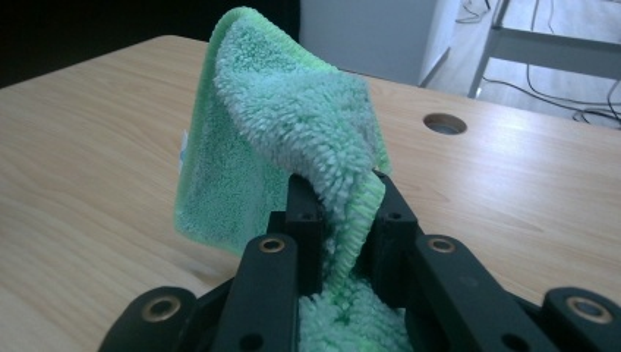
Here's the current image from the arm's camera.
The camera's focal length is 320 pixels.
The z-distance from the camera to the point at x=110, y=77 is 46.8 cm.
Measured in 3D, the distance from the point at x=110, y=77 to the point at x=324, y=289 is 51.7 cm.
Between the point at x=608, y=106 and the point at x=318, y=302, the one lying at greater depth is the point at x=608, y=106.
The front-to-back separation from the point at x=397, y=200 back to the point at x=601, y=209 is 18.1 cm.
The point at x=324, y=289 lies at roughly 8.4 cm from the camera.
